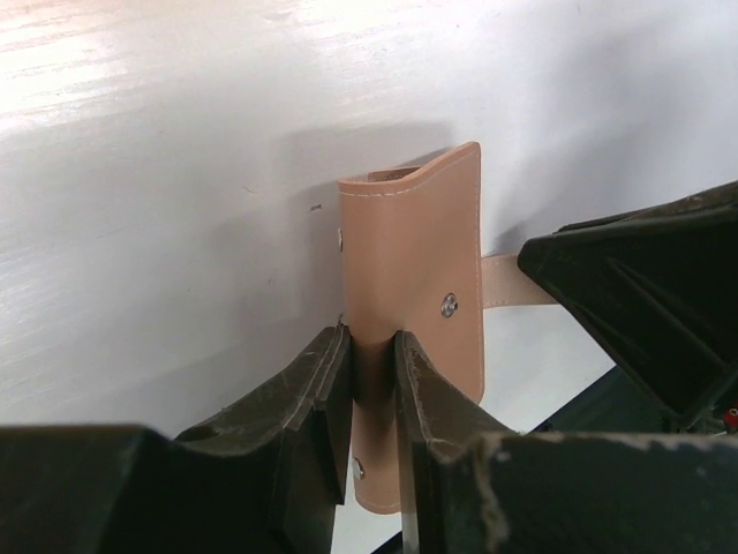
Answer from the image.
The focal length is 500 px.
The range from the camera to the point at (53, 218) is 0.13 m.
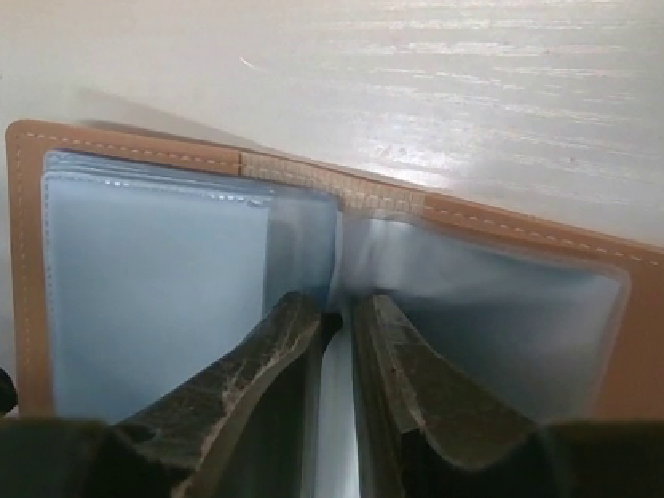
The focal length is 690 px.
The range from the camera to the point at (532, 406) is 0.14 m.
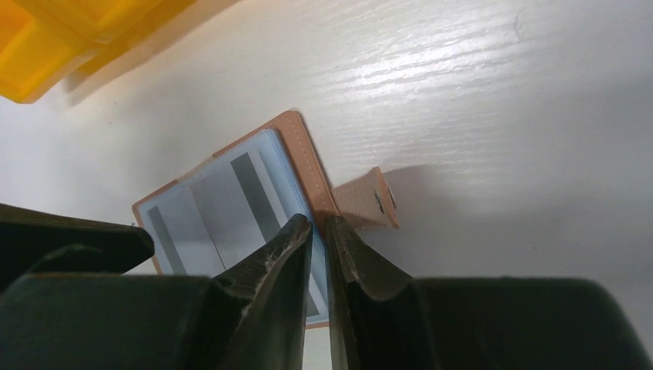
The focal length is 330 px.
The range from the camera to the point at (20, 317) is 0.03 m.
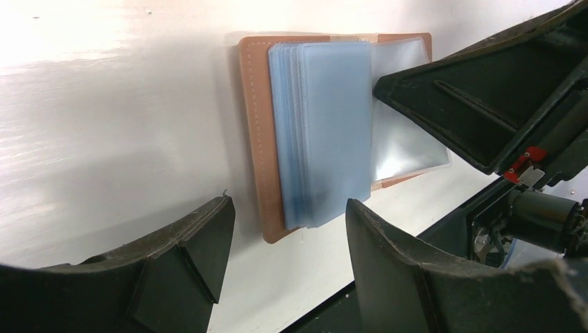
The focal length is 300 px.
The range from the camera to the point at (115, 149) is 0.12 m.
